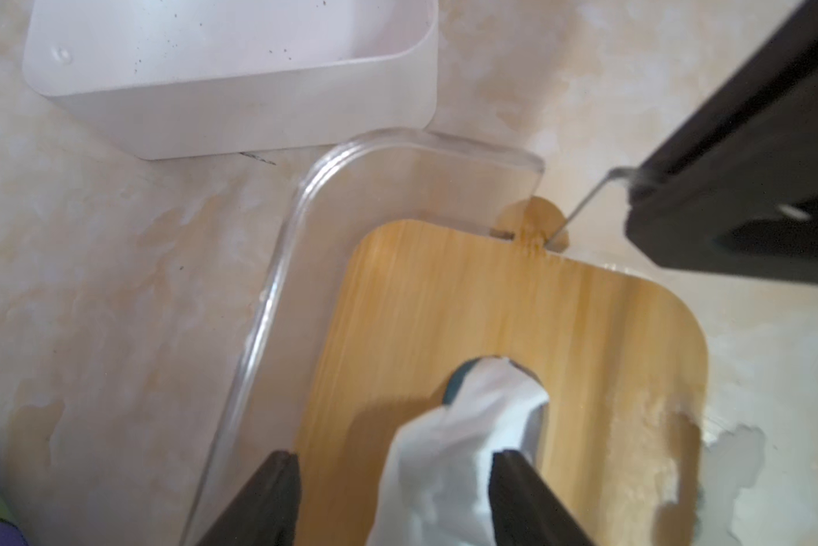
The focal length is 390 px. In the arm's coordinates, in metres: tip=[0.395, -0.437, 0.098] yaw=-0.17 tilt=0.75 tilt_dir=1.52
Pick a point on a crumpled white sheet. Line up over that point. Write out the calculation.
Crumpled white sheet: at (454, 439)
Spot straight below the gripper: (395, 465)
Gap right in the picture ≈ 0.016 m
Gap up in the picture ≈ 0.006 m
Picture right, in the arm's axes = (cos(yaw), sin(yaw)) = (cos(-0.17), sin(-0.17)) = (0.986, -0.169)
Picture up, in the arm's axes = (-sin(yaw), cos(yaw)) = (0.169, 0.986)
Move = gap right * picture right + gap up * picture up = 0.016 * (0.986, -0.169) + 0.006 * (0.169, 0.986) = (0.017, 0.003) m
Goal = tip + move = (0.395, -0.437) + (0.017, 0.003) = (0.412, -0.434) m
Distance to move = sqrt(0.017^2 + 0.003^2) = 0.017 m
Lined up before the move (within 0.02 m)? 0.017 < 0.02, so yes
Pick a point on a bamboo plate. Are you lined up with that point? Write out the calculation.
Bamboo plate: at (579, 344)
Spot straight below the gripper: (395, 465)
Gap right in the picture ≈ 0.054 m
Gap up in the picture ≈ 0.030 m
Picture right, in the arm's axes = (cos(yaw), sin(yaw)) = (cos(-0.17), sin(-0.17)) = (0.986, -0.169)
Picture up, in the arm's axes = (-sin(yaw), cos(yaw)) = (0.169, 0.986)
Move = gap right * picture right + gap up * picture up = 0.054 * (0.986, -0.169) + 0.030 * (0.169, 0.986) = (0.058, 0.020) m
Goal = tip + move = (0.395, -0.437) + (0.058, 0.020) = (0.453, -0.417) m
Distance to move = sqrt(0.058^2 + 0.020^2) = 0.061 m
Lined up (within 0.02 m)? 0.061 >= 0.02, so no
